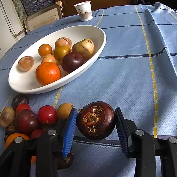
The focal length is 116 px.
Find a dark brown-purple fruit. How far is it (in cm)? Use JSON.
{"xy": [95, 122], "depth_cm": 10.5}
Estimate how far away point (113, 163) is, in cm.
10.4
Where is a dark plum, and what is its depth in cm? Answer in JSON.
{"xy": [72, 61], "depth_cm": 18.6}
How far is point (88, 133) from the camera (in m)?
0.102
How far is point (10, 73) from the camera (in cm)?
23.0
